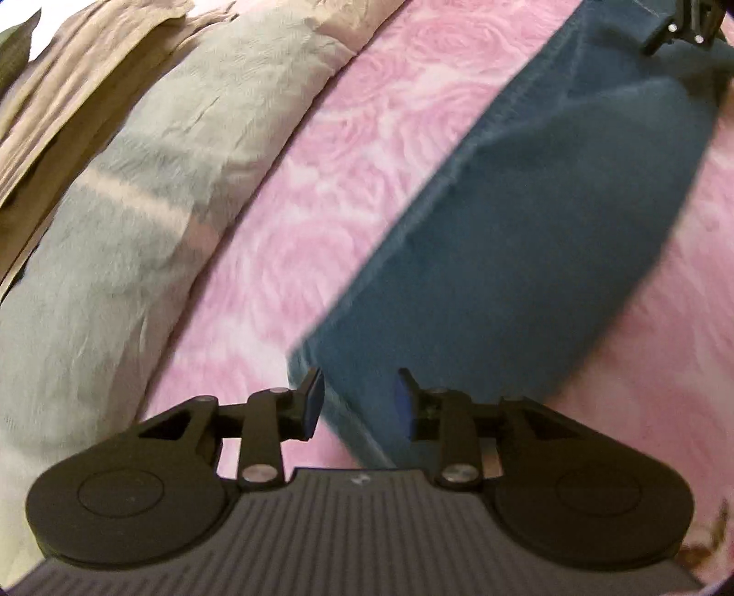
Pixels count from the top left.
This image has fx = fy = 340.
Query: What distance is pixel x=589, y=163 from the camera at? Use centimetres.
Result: 20.3 centimetres
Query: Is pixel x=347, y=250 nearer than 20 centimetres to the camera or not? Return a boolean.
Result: False
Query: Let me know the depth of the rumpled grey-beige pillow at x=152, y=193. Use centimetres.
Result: 24.9 centimetres
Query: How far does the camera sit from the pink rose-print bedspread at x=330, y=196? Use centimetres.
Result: 27.2 centimetres
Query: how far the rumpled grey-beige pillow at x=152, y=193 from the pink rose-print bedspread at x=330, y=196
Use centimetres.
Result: 16.2 centimetres
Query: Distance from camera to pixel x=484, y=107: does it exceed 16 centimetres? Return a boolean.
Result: True
